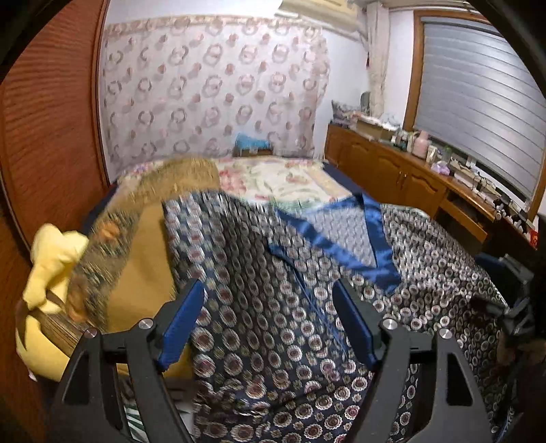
* **pixel of the gold-patterned pillow:** <143, 231>
